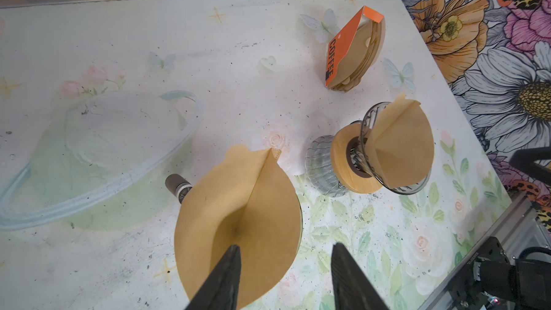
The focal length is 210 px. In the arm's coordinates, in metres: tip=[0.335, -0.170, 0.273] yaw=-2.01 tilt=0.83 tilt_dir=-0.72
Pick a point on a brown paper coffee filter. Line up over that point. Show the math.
Brown paper coffee filter: pixel (240, 208)
Spot straight below the gripper: (252, 237)
Gap right in the picture ≈ -0.011 m
Gap up in the picture ≈ 0.024 m
Picture right, in the arm's axes = (cos(yaw), sin(yaw)) = (cos(-2.01), sin(-2.01)) = (-0.425, -0.905)
Picture up, in the arm's axes = (-sin(yaw), cos(yaw)) = (0.905, -0.425)
Move = gap right × picture right + gap up × picture up = -0.011 × (-0.425, -0.905) + 0.024 × (0.905, -0.425) = (0.026, 0.000) m
New position = tip + move = (0.335, -0.170) + (0.026, 0.000) = (0.361, -0.170) m
Length of the move = √(0.026² + 0.000²) = 0.026 m
Lined up before moving (within 0.02 m)? 0.026 ≥ 0.02, so no
